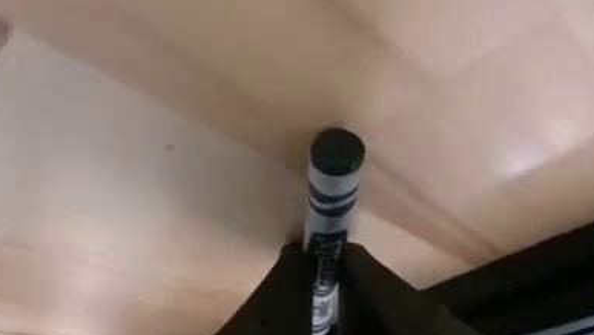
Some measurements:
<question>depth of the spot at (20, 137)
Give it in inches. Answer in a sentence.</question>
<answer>From the viewpoint of this photo, the spot at (20, 137) is 2.9 in away.</answer>
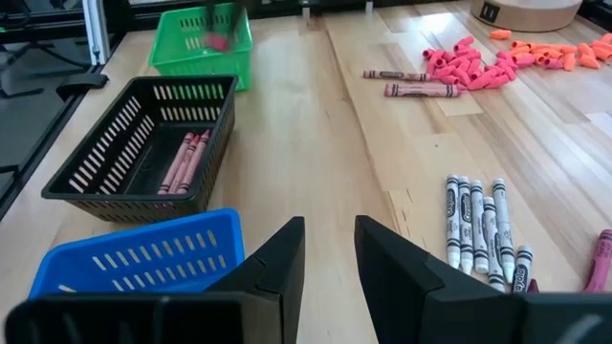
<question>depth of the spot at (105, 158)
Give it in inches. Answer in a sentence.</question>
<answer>From the viewpoint of this photo, the spot at (105, 158) is 10.5 in away.</answer>
